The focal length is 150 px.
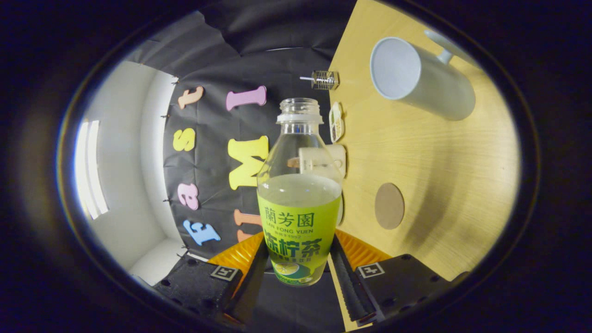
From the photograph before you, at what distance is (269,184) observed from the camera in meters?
0.089

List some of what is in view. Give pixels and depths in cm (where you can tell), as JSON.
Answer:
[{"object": "small clear jar", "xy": [324, 79]}, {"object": "wooden table", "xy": [444, 166]}, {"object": "white cup", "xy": [418, 78]}, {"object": "bottle", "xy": [299, 208], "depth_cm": 8.4}, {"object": "round brown coaster", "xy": [389, 206], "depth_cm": 24.9}, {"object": "bright window", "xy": [90, 169]}]

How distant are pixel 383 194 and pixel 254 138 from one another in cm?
74.5

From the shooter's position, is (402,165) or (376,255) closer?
(376,255)

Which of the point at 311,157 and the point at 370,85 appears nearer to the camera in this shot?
the point at 311,157

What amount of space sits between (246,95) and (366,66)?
2.447 feet

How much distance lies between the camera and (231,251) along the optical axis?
0.287ft

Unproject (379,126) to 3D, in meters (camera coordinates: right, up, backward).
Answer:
(0.185, 0.113, -0.296)

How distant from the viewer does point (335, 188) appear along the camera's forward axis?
3.65 inches

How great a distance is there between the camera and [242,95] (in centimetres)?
77.9

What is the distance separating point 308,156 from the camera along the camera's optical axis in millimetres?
91

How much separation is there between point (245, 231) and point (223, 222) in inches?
7.16

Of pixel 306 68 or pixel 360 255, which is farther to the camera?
pixel 306 68

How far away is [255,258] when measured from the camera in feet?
0.279

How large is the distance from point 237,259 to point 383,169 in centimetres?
31.8

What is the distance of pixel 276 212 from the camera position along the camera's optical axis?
87mm

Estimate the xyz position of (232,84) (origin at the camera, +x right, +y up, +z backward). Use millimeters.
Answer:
(-456, 654, -764)

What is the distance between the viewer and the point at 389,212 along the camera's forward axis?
0.247m
